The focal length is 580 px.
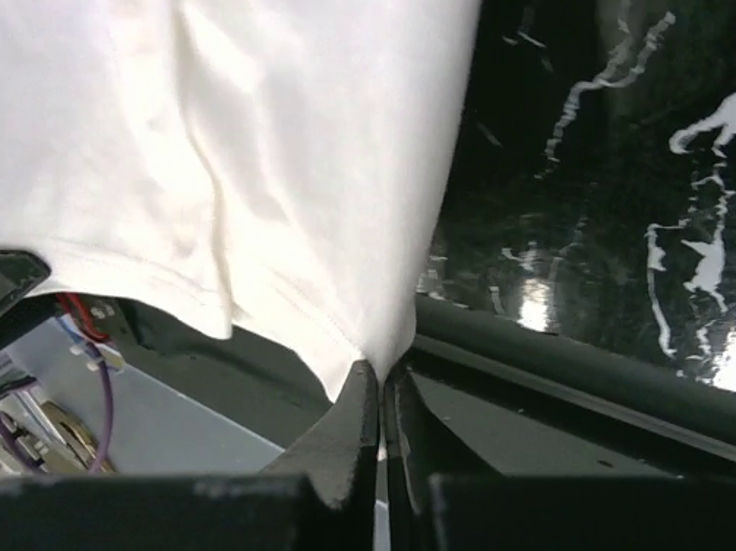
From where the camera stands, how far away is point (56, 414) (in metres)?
0.721

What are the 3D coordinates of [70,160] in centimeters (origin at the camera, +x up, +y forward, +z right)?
(4.6, 23.4, -11.9)

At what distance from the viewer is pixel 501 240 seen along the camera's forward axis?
17.5 centimetres

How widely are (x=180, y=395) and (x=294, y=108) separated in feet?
0.996

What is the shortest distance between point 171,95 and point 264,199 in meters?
0.048

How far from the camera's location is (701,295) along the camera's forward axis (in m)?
0.146

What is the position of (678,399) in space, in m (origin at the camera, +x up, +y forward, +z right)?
(-0.039, 0.174, 0.098)

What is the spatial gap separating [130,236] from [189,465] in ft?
1.125

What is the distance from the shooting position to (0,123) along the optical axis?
0.239 meters

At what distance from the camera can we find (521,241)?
171 millimetres

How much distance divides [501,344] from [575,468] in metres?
0.056

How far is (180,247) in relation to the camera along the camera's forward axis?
22.4 centimetres

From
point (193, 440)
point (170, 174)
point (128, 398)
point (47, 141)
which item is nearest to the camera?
point (170, 174)

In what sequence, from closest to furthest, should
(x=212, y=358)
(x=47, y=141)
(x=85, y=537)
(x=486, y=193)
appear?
(x=85, y=537) → (x=486, y=193) → (x=47, y=141) → (x=212, y=358)

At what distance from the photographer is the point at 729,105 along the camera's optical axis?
0.120 meters

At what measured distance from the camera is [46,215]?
244mm

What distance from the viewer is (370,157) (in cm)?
15.8

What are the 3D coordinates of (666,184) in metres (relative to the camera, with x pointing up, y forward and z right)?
(0.022, 0.136, 0.072)

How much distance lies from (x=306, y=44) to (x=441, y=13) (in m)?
0.045

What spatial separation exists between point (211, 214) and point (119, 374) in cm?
33.2

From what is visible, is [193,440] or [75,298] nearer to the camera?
[75,298]

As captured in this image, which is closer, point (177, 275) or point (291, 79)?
point (291, 79)

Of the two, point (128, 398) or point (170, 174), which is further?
point (128, 398)
